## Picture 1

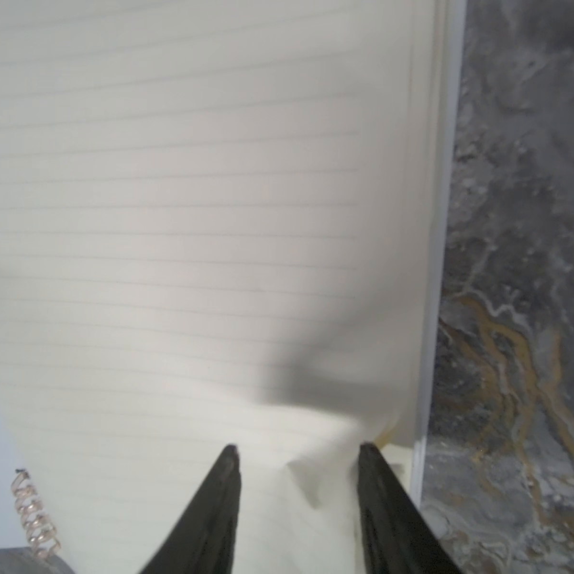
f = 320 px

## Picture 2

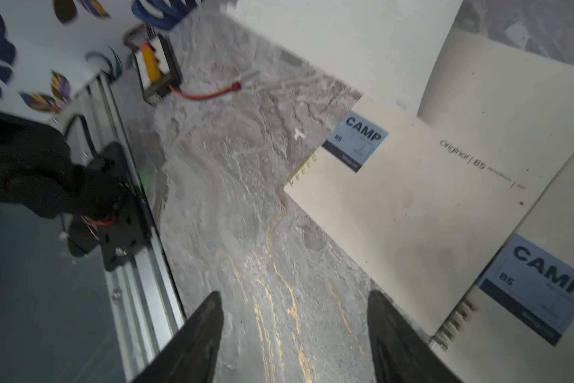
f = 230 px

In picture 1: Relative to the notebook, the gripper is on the right.
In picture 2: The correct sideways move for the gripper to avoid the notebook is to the left.
